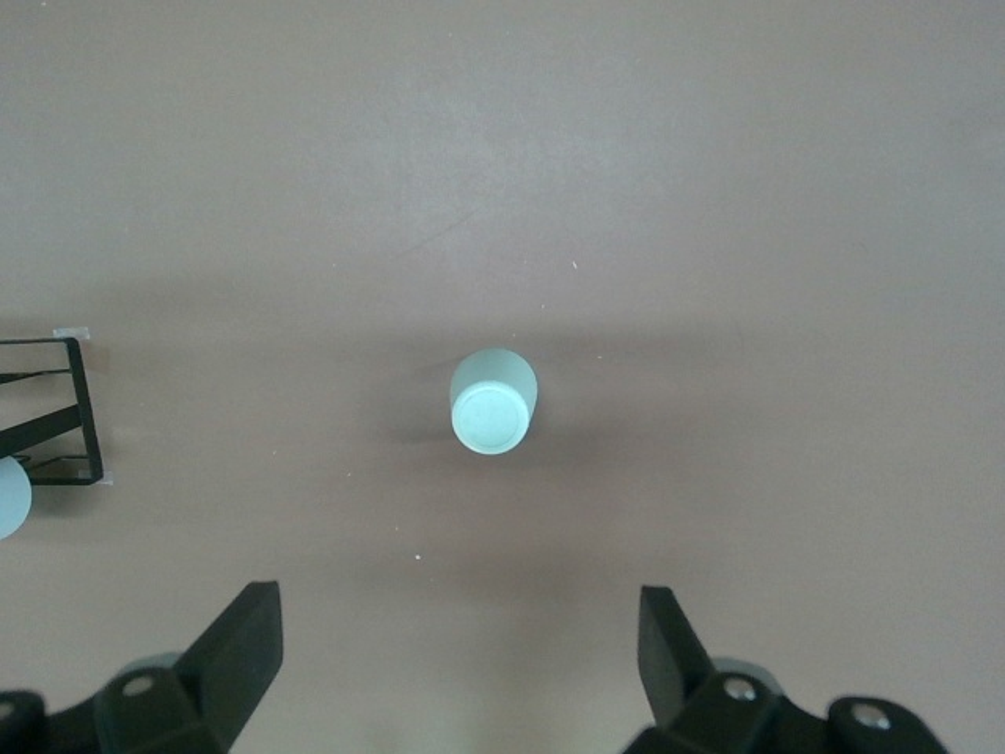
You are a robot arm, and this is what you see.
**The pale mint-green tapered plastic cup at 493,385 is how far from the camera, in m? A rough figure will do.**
0.44

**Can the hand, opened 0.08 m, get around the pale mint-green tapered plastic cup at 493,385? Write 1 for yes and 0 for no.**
1

